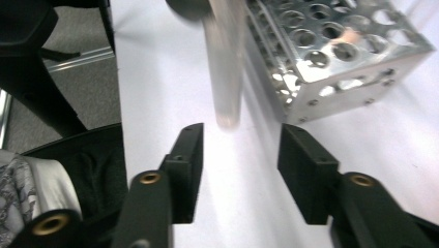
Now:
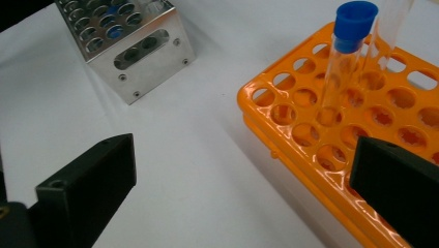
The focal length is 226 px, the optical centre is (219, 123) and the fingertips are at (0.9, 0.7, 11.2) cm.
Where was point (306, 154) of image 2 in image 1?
out of view
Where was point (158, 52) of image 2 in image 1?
[365, 88]
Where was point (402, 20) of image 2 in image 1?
out of view
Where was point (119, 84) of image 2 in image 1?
[302, 107]
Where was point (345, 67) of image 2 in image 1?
out of view
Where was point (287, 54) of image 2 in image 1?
out of view
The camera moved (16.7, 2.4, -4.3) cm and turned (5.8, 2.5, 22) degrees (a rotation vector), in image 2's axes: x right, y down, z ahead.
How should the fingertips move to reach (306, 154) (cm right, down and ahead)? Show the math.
Same point in image 1: out of view, so can't triangulate
Depth ≈ 15.2 cm
Right of the camera = (x − centre x) × depth ÷ focal length = (306 − 219) × 15.2 ÷ 226 = 5.9 cm
Down from the camera = (y − centre y) × depth ÷ focal length = (154 − 123) × 15.2 ÷ 226 = 2.1 cm
Offset = (right, down, depth) − fingertips = (5.9, 2.1, 15.2) − (0.9, 0.7, 11.2) = (5.0, 1.4, 4.0) cm
Would the fingertips close on that exact spot? no
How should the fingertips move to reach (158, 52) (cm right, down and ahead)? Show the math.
Same point in image 1: (365, 88)
Lens distortion: small
With the camera's turn undone = (365, 88) rotated by (-5.8, -2.5, -22) degrees = (330, 63)
Shift in x = 330 − 158 = 172 px
Pixels from centre = 330 − 219 = 111 px
Depth = (focal length × move right − pixels from centre × move ahead) ÷ shift = (226 × 16.7 − 111 × (-4.3)) ÷ 172 = (3774.2 − (-477.3)) ÷ 172 = 4251.5 ÷ 172 = 24.7 cm
Right of the camera ≈ -6.6 cm
Down from the camera ≈ -7.9 cm
Offset = (right, down, depth) − fingertips = (-6.6, -7.9, 24.7) − (0.9, 0.7, 11.2) = (-7.5, -8.6, 13.5) cm
Would the fingertips close on that exact spot? no
